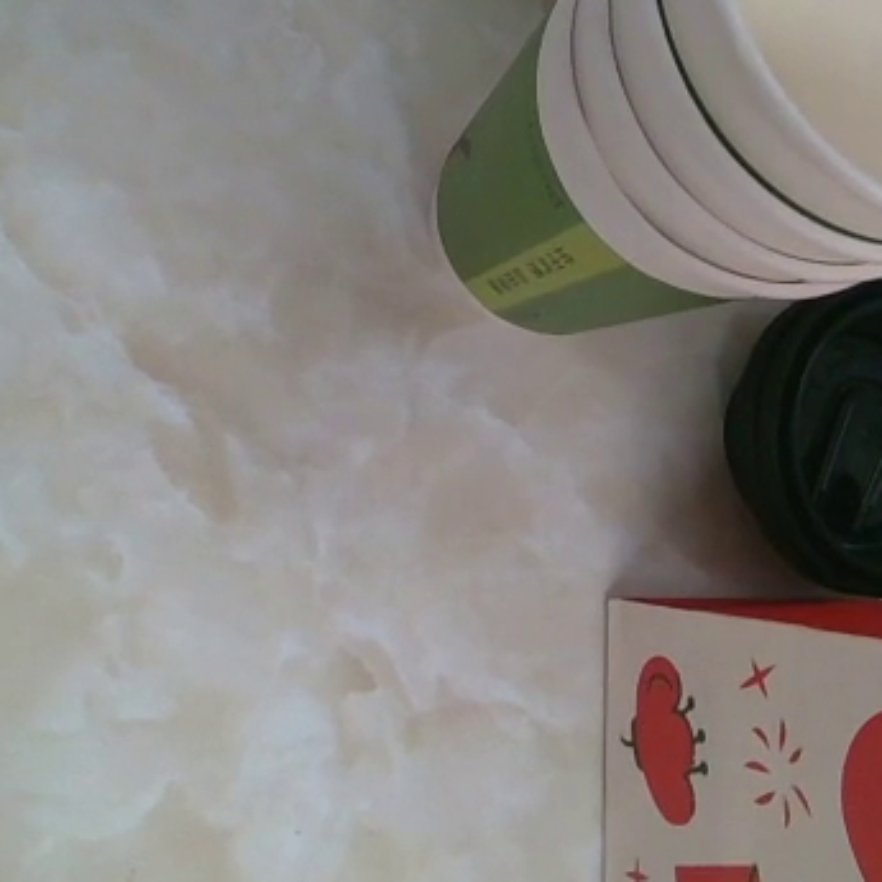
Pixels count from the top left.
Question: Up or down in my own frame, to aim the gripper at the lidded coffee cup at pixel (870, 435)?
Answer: down

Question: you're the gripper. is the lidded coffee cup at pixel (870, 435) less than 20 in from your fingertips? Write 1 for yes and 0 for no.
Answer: 1

